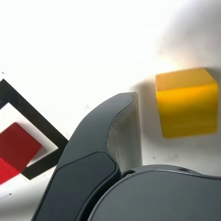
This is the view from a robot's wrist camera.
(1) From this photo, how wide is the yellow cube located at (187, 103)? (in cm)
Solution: About 4.1 cm, judging by the image.
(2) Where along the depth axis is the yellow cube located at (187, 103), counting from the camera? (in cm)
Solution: Roughly 12.3 cm from the viewpoint.
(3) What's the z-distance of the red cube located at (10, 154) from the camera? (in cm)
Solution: I'd say 17.3 cm.
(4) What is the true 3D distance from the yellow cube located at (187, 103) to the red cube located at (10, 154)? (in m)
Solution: 0.172 m or so.
